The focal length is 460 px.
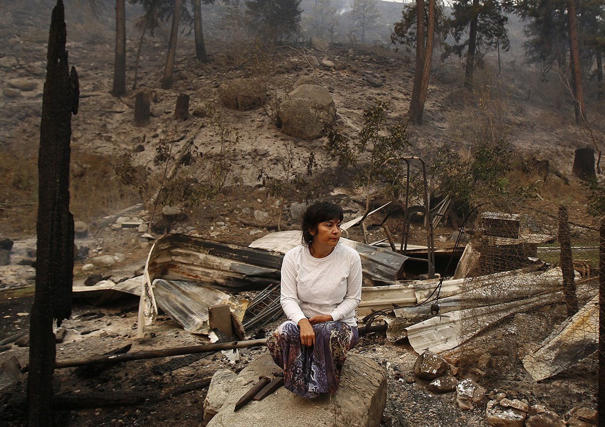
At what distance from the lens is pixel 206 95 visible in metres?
18.2

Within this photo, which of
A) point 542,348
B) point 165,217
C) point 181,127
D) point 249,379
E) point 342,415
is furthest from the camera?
point 181,127

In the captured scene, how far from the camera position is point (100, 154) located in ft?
51.0

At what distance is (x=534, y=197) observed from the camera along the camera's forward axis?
37.4ft

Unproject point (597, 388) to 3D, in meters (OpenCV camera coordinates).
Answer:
(2.18, 1.28, 3.28)

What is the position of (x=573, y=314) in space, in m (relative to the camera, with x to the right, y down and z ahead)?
(2.53, 0.93, 4.13)

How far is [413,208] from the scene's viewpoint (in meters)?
11.7

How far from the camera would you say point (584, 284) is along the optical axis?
4326mm

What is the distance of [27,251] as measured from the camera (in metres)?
9.99

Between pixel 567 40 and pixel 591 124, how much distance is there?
8120mm

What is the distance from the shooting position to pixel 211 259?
263 inches

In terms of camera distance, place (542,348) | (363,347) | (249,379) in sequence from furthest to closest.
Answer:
(363,347), (542,348), (249,379)

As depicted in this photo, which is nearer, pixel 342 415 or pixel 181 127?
pixel 342 415

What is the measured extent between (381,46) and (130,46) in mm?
14148

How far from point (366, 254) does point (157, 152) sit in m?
10.8

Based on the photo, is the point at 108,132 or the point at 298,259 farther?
the point at 108,132

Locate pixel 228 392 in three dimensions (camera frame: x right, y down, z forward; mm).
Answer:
(-518, 1263, 3310)

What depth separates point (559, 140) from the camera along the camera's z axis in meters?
19.5

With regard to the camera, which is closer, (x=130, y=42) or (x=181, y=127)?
(x=181, y=127)

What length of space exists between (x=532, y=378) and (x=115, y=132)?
16.3 m

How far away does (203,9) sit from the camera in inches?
2035

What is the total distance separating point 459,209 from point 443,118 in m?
8.93

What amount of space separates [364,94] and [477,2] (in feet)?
24.4
